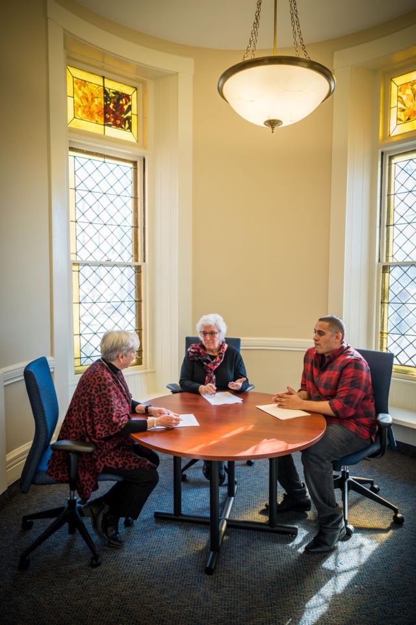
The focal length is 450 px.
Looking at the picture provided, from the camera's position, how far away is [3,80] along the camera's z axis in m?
2.96

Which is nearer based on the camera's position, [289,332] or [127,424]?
[127,424]

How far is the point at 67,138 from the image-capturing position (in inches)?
142

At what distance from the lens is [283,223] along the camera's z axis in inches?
171

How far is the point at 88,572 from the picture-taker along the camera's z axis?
7.29 feet

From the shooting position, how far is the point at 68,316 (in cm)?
363

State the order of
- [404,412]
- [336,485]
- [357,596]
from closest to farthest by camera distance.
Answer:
[357,596] < [336,485] < [404,412]

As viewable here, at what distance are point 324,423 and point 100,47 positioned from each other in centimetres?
341

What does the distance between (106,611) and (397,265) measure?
3400 millimetres

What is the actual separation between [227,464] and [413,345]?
1969mm

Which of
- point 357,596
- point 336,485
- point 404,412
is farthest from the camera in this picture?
point 404,412

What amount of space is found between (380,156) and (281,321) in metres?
1.75

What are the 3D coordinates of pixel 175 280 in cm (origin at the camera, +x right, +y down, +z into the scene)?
(-31, -31, 429)

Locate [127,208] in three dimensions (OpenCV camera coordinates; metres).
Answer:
(-0.77, -0.98, 4.29)

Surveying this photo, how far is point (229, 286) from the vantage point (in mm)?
4453

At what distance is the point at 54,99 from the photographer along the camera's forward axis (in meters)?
3.39

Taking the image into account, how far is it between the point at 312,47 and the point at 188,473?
3868 mm

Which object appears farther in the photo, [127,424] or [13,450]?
[13,450]

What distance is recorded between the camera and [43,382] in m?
2.38

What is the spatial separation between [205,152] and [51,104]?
4.86 ft

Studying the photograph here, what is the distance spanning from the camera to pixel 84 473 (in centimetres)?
229

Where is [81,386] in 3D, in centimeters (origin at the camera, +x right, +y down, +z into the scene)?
(-66, 39, 236)
